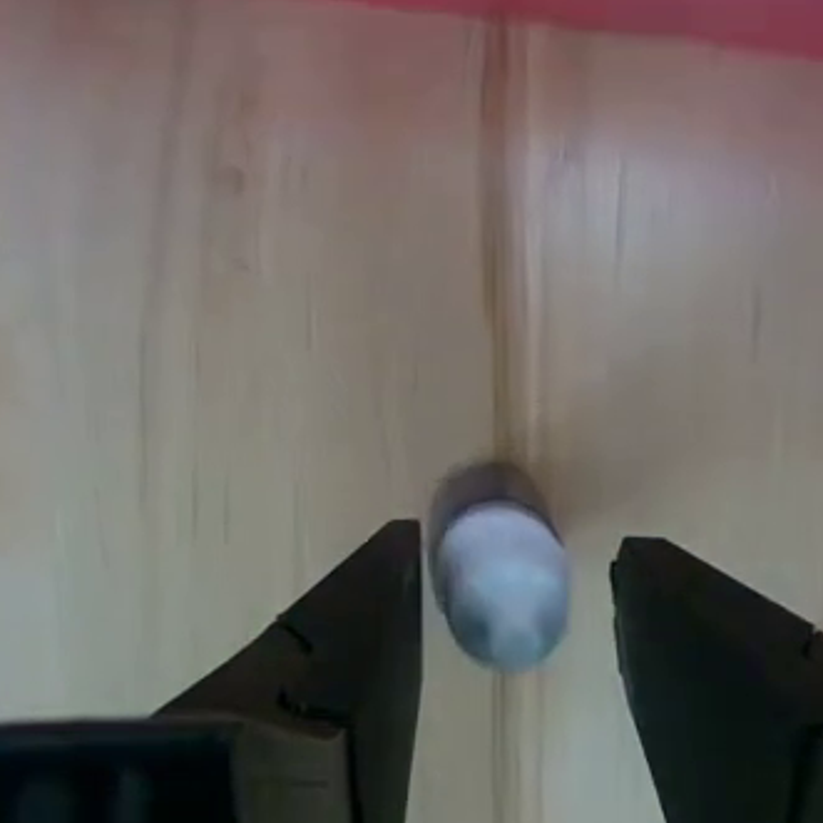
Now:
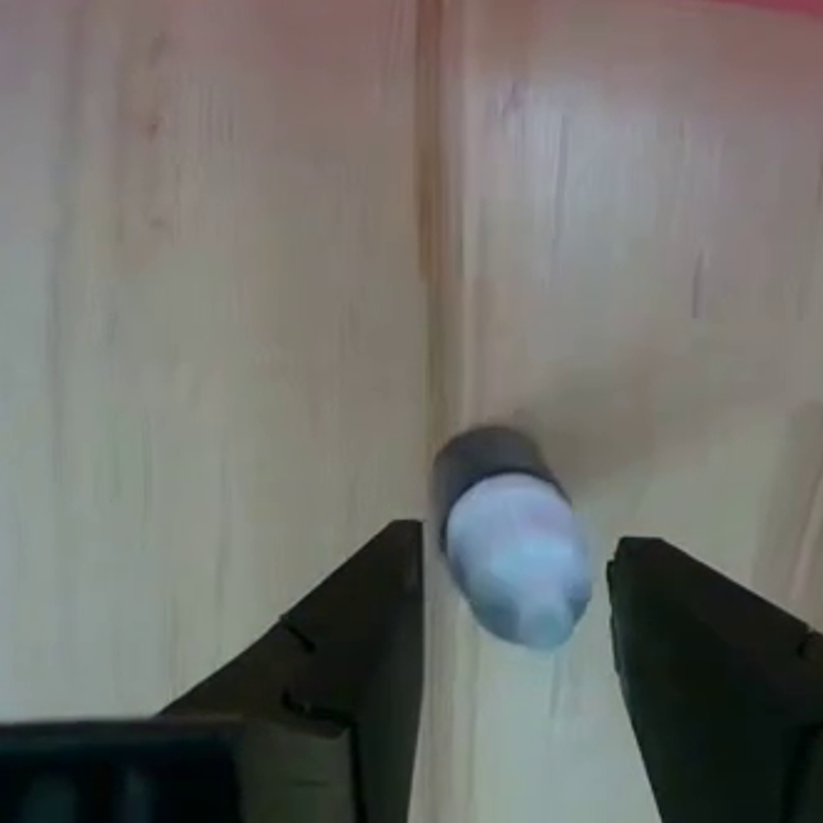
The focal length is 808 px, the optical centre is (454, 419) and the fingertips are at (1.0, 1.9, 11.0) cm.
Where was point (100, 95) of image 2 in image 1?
[192, 152]
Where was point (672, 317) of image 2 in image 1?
[730, 350]
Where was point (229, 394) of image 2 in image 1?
[305, 426]
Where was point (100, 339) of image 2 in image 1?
[187, 378]
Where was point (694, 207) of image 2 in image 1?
[751, 246]
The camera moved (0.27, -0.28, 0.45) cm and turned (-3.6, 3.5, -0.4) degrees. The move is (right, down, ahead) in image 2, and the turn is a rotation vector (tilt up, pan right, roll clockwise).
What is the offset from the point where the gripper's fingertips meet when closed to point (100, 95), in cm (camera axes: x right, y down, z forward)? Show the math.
Same point in image 1: (192, 152)
Lens distortion: small, but there's too little parallax to triangulate reliably
Depth by eye ≈ 11.2 cm
Right of the camera = (x − centre x) × depth ÷ focal length = (100 − 454) × 11.2 ÷ 808 = -4.9 cm
Down from the camera = (y − centre y) × depth ÷ focal length = (95 − 419) × 11.2 ÷ 808 = -4.5 cm
From the fingertips = (right, down, depth) − fingertips = (-4.9, -4.5, 11.2) − (1.0, 1.9, 11.0) = (-5.9, -6.4, 0.2) cm
Would the fingertips close on that exact spot? no
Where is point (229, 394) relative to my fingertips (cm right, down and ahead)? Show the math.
Same point in image 1: (305, 426)
Lens distortion: small
Corrected for the turn = (305, 426) rotated by (3.6, -3.5, 0.4) degrees = (253, 374)
Shift in x = 253 − 229 = 24 px
Pixels from centre = 253 − 454 = -201 px
Depth = (focal length × move right − pixels from centre × move ahead) ÷ shift = (808 × 0.27 − (-201) × 0.45) ÷ 24 = (218.16 − (-90.45)) ÷ 24 = 308.61 ÷ 24 = 12.9 cm
Right of the camera = (x − centre x) × depth ÷ focal length = (229 − 454) × 12.9 ÷ 808 = -3.6 cm
Down from the camera = (y − centre y) × depth ÷ focal length = (394 − 419) × 12.9 ÷ 808 = -0.4 cm
From the fingertips = (right, down, depth) − fingertips = (-3.6, -0.4, 12.9) − (1.0, 1.9, 11.0) = (-4.6, -2.3, 1.9) cm
Would the fingertips close on that exact spot? no
